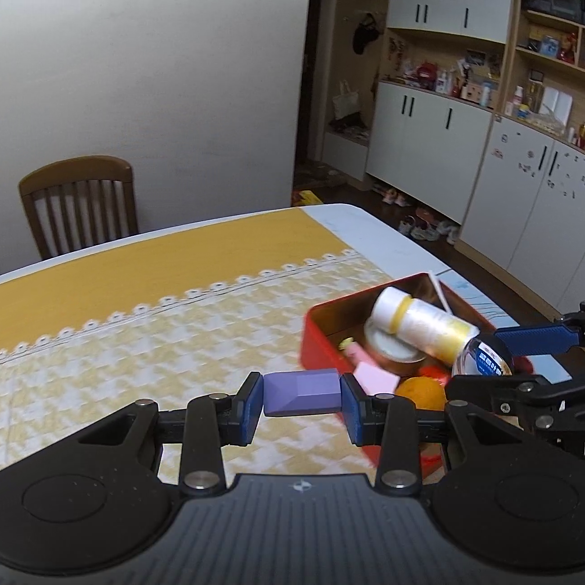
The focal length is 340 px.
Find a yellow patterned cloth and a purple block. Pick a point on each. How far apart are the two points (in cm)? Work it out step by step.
Yellow patterned cloth: pixel (177, 348), depth: about 34.8 cm
Purple block: pixel (312, 390), depth: about 14.4 cm
Gap across the image: about 14.0 cm
Depth gap = 34.8 - 14.4 = 20.4 cm
Total distance = sqrt(gap across the image^2 + depth gap^2) = sqrt(14.0^2 + 20.4^2) = 24.7 cm
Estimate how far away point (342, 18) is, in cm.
220.8
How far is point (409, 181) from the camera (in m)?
2.27
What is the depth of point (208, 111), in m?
1.03
